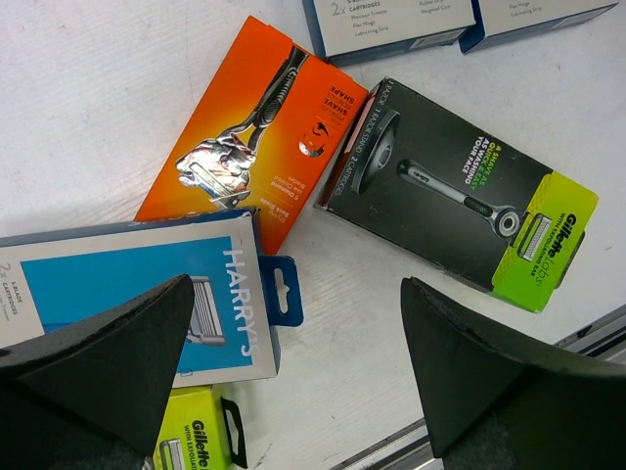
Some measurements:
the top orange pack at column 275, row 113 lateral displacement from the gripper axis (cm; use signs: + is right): -2.3
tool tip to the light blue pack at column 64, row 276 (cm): 17.5
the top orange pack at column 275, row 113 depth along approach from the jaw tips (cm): 15.8
